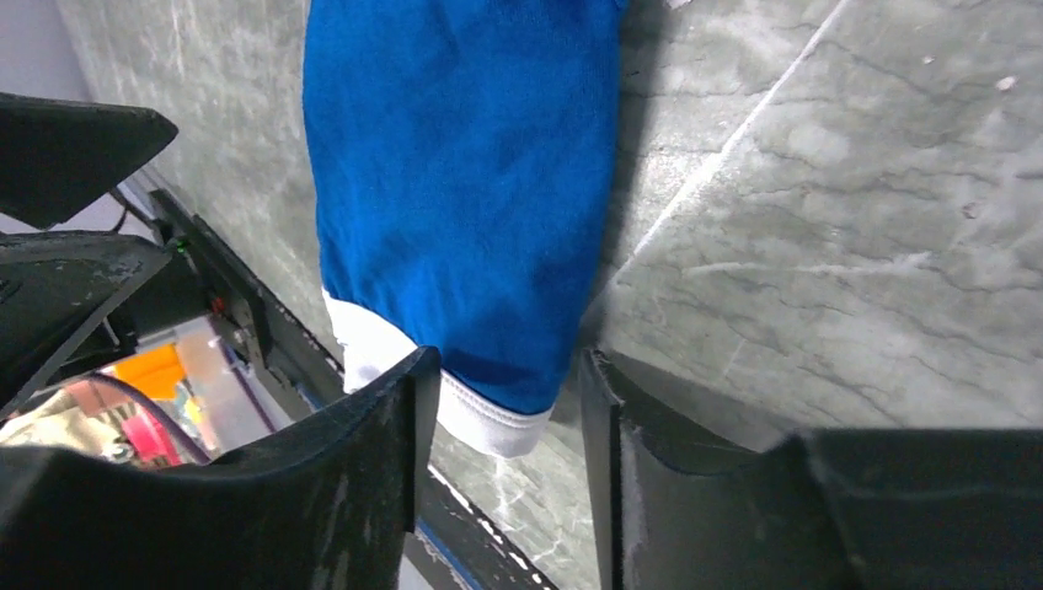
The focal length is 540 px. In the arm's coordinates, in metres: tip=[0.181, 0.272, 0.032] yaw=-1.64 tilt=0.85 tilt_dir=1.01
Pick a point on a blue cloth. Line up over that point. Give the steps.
Blue cloth: pixel (461, 89)
Where the gripper would land: (510, 359)
Error right in the image ~ -0.012 m
Error up in the image ~ 0.070 m
Image right, in the arm's axes = (cos(yaw), sin(yaw)) = (cos(-1.64), sin(-1.64)) = (-0.069, -0.998)
Image up, in the arm's axes = (-sin(yaw), cos(yaw)) = (0.998, -0.069)
Move = error right * image right + error up * image up = -0.012 * (-0.069, -0.998) + 0.070 * (0.998, -0.069) = (0.071, 0.007) m
Target = tip + move = (0.181, 0.272) + (0.071, 0.007) = (0.252, 0.279) m
Distance to move = sqrt(0.071**2 + 0.007**2) = 0.071 m
Already lined up (within 0.02 m)? 0.071 >= 0.02, so no
